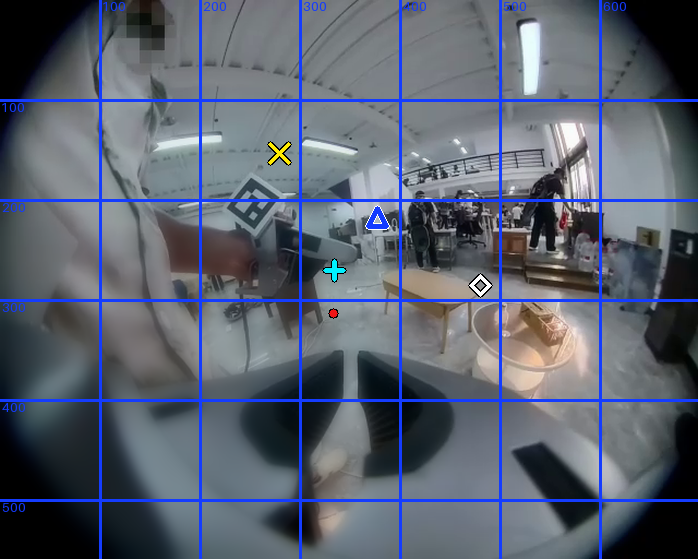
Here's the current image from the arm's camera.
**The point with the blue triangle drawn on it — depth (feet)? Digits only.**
15.5

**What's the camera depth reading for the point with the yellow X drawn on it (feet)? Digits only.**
10.0

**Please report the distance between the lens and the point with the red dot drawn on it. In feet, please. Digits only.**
7.3

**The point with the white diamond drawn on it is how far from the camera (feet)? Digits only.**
7.3

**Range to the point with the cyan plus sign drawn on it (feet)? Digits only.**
14.9

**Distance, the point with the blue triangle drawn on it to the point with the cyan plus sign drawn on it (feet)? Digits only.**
6.6

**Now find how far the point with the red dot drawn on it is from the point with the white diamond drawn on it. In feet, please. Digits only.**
7.6

